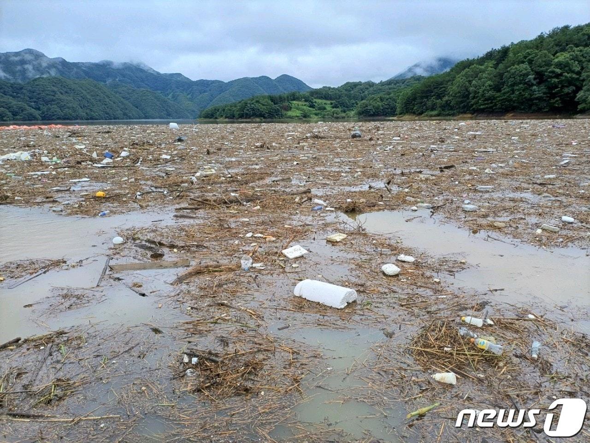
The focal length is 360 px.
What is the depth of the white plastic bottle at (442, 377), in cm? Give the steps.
Edges: (432, 375), (456, 379)
True size ≈ 13.0 cm
Apparent size = √((456 − 432)² + (379 − 375)²) = 24 px
Distance = focal length × true size ÷ apparent size = 360 × 13.0 ÷ 24 = 195.0 cm
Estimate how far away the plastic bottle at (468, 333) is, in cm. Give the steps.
Edges: (459, 327), (476, 338)
True size ≈ 12.3 cm
Apparent size = √((476 − 459)² + (338 − 327)²) = 20 px
Distance = focal length × true size ÷ apparent size = 360 × 12.3 ÷ 20 = 221.4 cm
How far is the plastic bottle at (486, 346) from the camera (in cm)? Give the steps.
Edges: (472, 340), (502, 351)
True size ≈ 18.9 cm
Apparent size = √((502 − 472)² + (351 − 340)²) = 32 px
Distance = focal length × true size ÷ apparent size = 360 × 18.9 ÷ 32 = 212.6 cm
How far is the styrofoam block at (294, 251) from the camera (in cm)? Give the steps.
Edges: (284, 255), (304, 249)
True size ≈ 21.2 cm
Apparent size = √((304 − 284)² + (255 − 249)²) = 21 px
Distance = focal length × true size ÷ apparent size = 360 × 21.2 ÷ 21 = 363.4 cm
